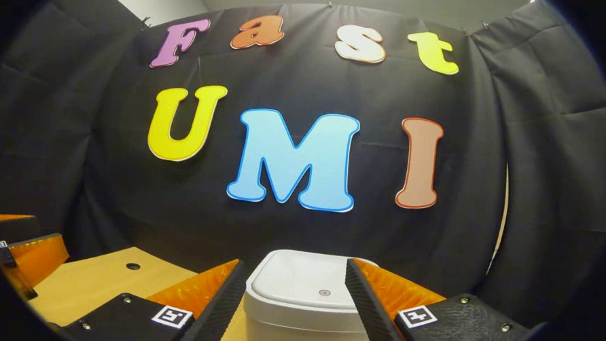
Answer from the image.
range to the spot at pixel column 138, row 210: 62 cm
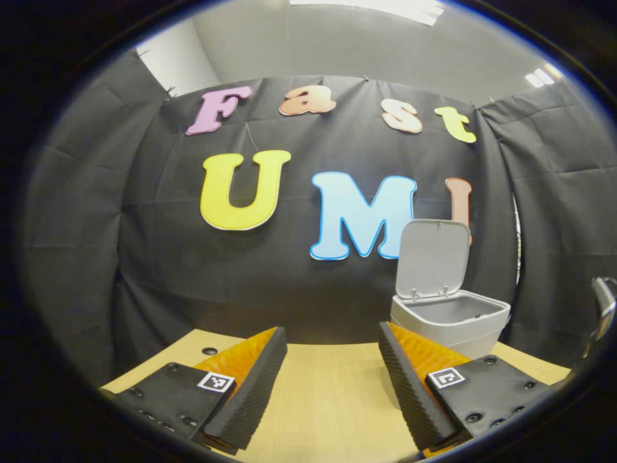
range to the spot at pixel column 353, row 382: 43 cm
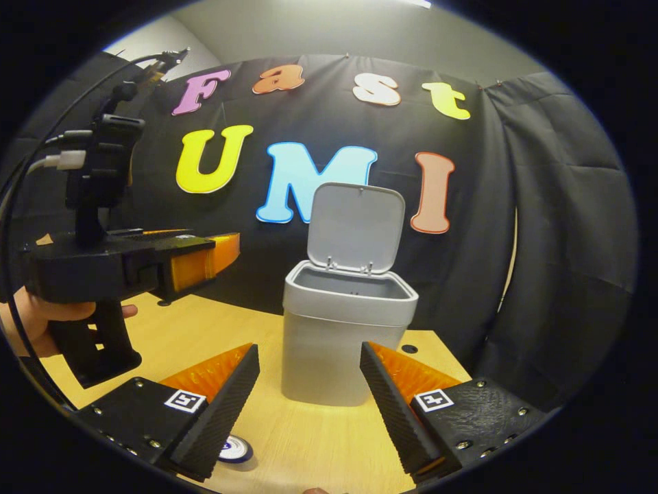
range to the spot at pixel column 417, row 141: 63 cm
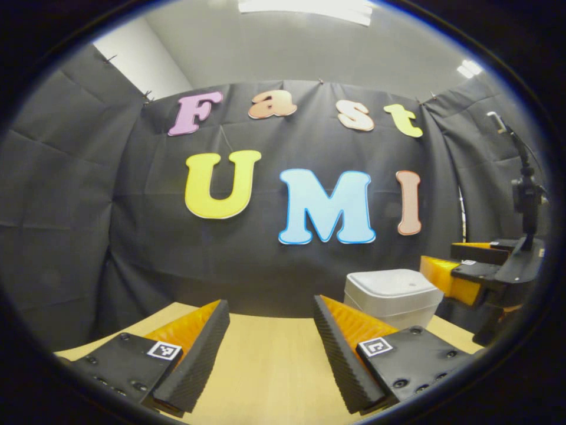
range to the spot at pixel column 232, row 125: 91 cm
